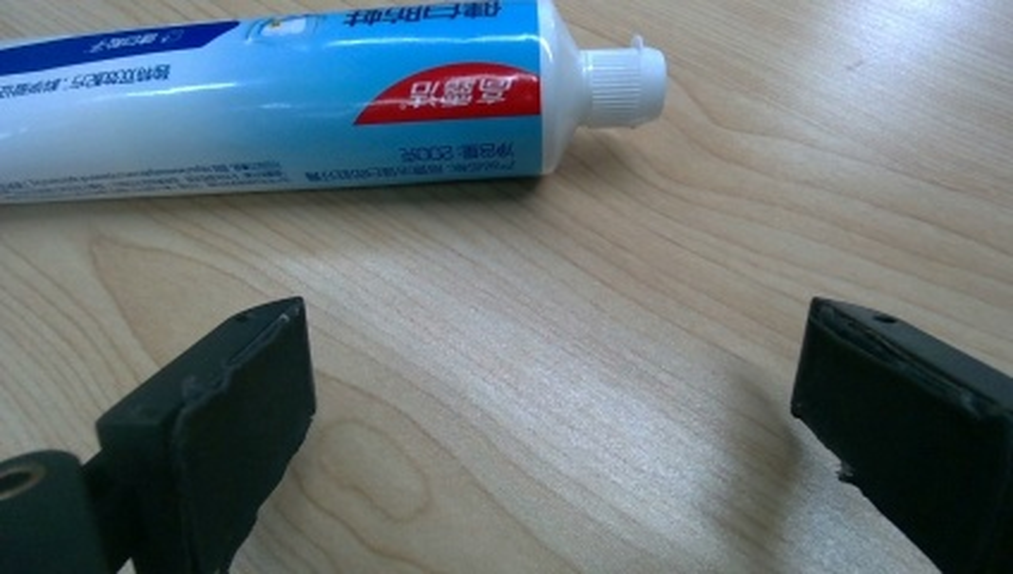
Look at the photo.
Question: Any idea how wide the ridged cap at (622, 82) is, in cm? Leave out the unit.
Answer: 1.8

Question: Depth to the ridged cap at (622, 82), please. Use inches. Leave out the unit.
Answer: 4.4

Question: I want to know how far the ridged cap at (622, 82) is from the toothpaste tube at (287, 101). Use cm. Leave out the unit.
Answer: 7.0

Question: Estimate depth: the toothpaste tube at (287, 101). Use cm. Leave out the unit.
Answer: 10.5

